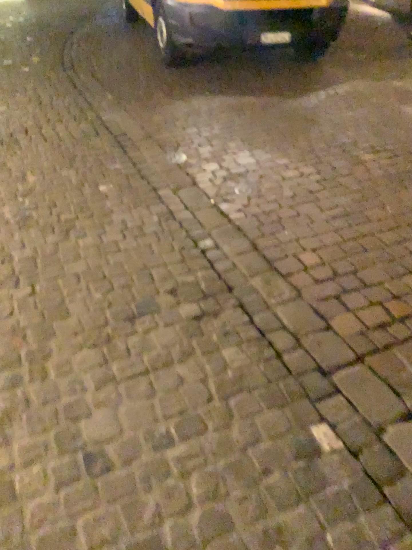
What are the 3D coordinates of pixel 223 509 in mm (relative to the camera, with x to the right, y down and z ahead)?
(48, 637, 1222)

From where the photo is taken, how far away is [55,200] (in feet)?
8.99

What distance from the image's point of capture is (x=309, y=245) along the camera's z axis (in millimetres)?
2279

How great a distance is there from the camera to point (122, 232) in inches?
95.2

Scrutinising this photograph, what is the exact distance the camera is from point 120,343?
1.73m

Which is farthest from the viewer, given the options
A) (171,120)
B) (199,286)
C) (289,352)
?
(171,120)

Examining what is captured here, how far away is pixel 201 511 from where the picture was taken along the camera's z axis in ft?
3.99

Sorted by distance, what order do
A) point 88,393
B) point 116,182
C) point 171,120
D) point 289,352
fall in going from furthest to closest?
point 171,120, point 116,182, point 289,352, point 88,393

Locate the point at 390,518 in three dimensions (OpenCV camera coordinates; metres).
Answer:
(0.49, 0.65, 1.21)

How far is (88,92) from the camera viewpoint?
478 centimetres

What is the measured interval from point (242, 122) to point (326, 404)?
285cm

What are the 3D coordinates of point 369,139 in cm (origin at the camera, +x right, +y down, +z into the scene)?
(122, -96, 342)

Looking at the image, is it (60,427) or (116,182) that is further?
(116,182)

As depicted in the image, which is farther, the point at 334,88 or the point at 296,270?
the point at 334,88

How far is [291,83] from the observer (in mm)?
4828

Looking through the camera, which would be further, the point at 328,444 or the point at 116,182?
the point at 116,182

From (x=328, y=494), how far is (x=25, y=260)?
1657 mm

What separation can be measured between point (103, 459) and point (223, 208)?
1.61 metres

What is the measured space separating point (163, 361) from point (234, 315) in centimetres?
37

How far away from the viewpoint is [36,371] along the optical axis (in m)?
1.62

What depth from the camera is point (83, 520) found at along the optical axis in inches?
46.9

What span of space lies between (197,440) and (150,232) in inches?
50.2

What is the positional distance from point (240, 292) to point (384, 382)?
69 cm
